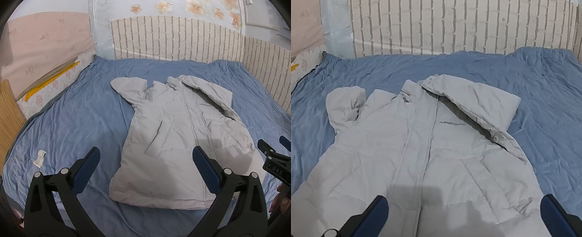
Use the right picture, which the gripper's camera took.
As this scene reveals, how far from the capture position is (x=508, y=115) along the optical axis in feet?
1.505

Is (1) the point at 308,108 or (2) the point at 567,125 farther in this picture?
(1) the point at 308,108

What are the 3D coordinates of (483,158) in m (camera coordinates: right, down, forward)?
(0.094, 0.079, 0.354)

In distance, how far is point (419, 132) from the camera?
17.40 inches

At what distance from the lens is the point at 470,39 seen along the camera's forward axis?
128.7 cm

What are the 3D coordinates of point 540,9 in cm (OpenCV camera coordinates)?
(76.4, -89.5, 107.9)

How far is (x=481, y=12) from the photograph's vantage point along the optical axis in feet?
3.834

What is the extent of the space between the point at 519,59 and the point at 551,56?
10.04 inches

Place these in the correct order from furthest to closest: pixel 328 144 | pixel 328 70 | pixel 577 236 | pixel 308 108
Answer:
1. pixel 328 70
2. pixel 308 108
3. pixel 328 144
4. pixel 577 236

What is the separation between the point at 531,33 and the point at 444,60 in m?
0.751

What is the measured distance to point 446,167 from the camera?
1.003ft

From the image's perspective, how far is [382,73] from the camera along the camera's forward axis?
1001 mm

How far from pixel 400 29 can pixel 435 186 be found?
129.2cm

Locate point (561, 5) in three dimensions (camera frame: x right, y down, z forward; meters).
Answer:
(0.949, -0.978, 1.014)

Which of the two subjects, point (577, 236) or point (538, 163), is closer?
point (577, 236)

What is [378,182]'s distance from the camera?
0.287 m

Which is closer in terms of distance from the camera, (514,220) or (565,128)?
(514,220)

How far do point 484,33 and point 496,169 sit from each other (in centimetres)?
121.8

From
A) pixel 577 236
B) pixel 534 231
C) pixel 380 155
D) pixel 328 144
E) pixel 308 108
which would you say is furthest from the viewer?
pixel 308 108

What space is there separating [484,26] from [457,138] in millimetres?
1131

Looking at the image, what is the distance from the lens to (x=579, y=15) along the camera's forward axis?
99.1cm

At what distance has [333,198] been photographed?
0.245m

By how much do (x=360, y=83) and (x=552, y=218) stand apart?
984 mm
